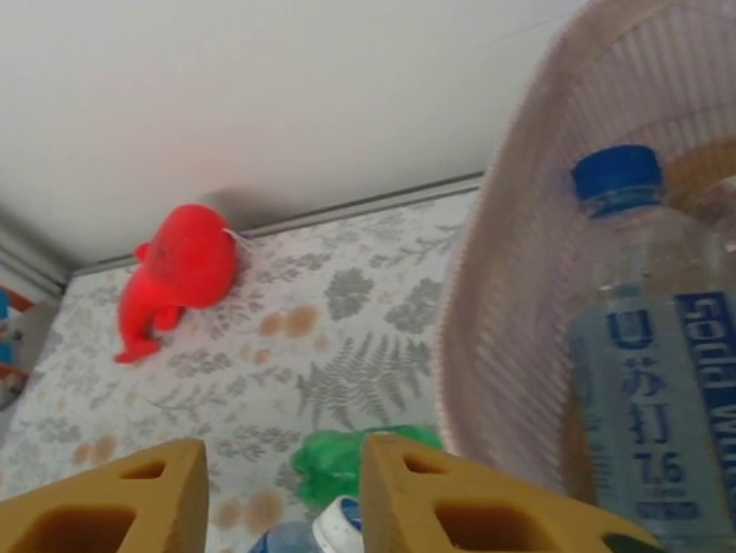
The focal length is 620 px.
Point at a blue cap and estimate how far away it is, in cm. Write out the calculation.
Position in the image: (630, 165)
Endpoints: (612, 146), (619, 190)
Size in pixels = √((619 - 612)² + (190 - 146)²) = 45 px
Physical size ≈ 1.8 cm
Depth = focal length × physical size / size in pixels = 620 × 1.8 / 45 = 24.8 cm
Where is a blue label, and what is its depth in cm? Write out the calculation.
Position in the image: (672, 376)
Endpoints: (662, 297), (698, 538)
Size in pixels = √((698 - 662)² + (538 - 297)²) = 244 px
Physical size ≈ 7.6 cm
Depth = focal length × physical size / size in pixels = 620 × 7.6 / 244 = 19.3 cm
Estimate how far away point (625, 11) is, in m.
0.244
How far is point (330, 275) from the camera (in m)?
0.674
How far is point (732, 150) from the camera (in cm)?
28.3
